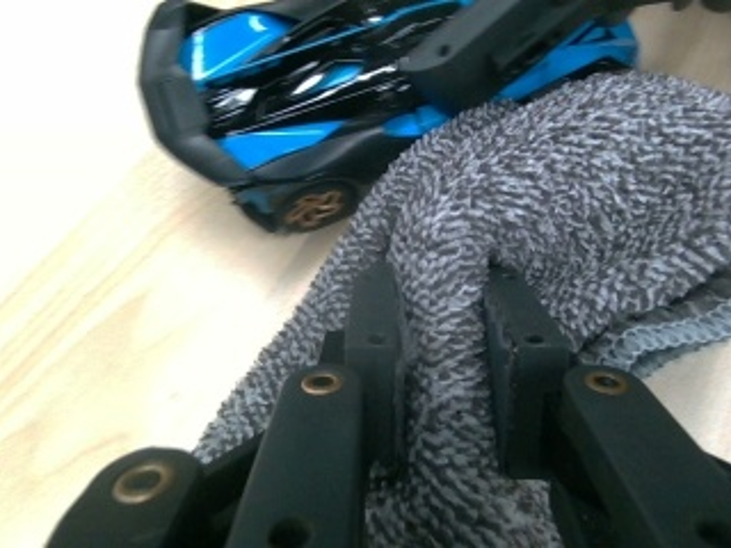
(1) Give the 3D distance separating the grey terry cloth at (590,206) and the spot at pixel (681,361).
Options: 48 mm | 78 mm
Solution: 78 mm
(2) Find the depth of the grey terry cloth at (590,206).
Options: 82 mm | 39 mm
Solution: 82 mm
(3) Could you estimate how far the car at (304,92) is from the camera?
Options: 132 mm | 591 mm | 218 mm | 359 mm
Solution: 132 mm
